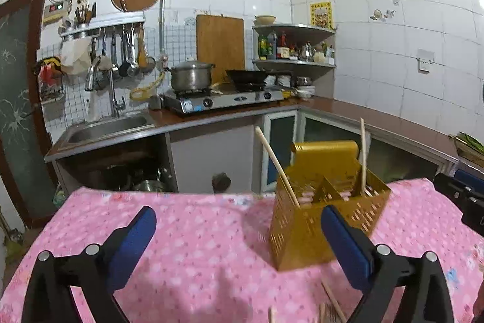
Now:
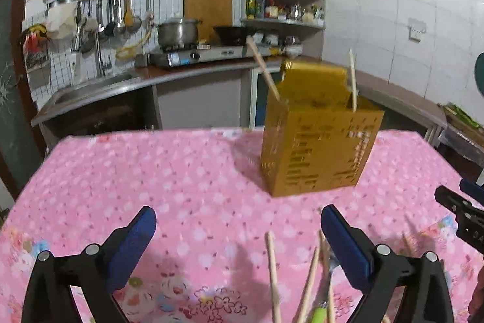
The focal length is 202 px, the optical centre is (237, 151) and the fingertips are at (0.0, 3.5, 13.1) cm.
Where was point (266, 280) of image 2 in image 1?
out of view
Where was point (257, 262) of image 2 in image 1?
out of view
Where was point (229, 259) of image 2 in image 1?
out of view
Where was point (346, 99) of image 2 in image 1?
[355, 173]
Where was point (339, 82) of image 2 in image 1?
[349, 157]
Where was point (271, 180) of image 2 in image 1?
[277, 258]
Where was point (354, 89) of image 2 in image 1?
[363, 162]
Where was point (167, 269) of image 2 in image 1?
out of view
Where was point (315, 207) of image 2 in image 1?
[317, 281]
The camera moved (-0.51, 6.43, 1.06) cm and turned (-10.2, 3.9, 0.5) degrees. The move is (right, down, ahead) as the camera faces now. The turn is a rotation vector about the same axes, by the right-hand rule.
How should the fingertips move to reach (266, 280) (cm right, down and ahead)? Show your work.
Same point in image 1: out of view, so can't triangulate
Depth ≈ 17.0 cm
Right of the camera ≈ 2.9 cm
Down from the camera ≈ 12.7 cm
Offset = (right, down, depth) - fingertips = (2.9, 12.7, 17.0) - (0.0, 3.5, 13.1) = (2.9, 9.2, 3.9) cm
Is that point where the fingertips would close? no
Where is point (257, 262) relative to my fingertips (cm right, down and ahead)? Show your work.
Same point in image 1: out of view, so can't triangulate
Depth ≈ 18.7 cm
Right of the camera ≈ 2.1 cm
Down from the camera ≈ 11.5 cm
Offset = (right, down, depth) - fingertips = (2.1, 11.5, 18.7) - (0.0, 3.5, 13.1) = (2.1, 8.0, 5.6) cm
Is that point where the fingertips would close? no
